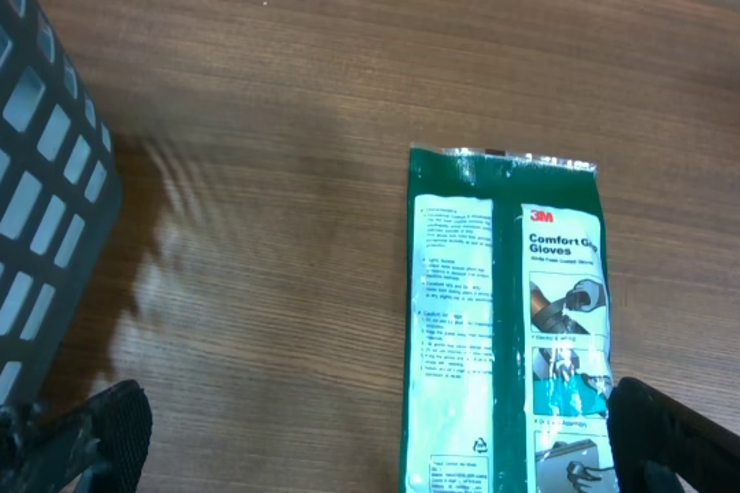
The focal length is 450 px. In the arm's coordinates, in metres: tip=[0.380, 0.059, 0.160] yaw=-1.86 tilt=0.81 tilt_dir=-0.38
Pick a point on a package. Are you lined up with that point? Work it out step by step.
Package: pixel (507, 341)
Where the gripper would land if it went straight down: (350, 408)
Offset right in the picture ~ 0.092 m
Offset up in the picture ~ 0.038 m
Picture right, in the arm's axes = (cos(yaw), sin(yaw)) = (cos(-1.86), sin(-1.86)) = (-0.285, -0.958)
Picture up, in the arm's axes = (-sin(yaw), cos(yaw)) = (0.958, -0.285)
Move = offset right * picture right + offset up * picture up = 0.092 * (-0.285, -0.958) + 0.038 * (0.958, -0.285) = (0.010, -0.099) m
Goal = tip + move = (0.380, 0.059) + (0.010, -0.099) = (0.390, -0.040) m
Length of the move = sqrt(0.010**2 + (-0.099)**2) = 0.100 m
Lined up (within 0.02 m)? 0.100 >= 0.02, so no
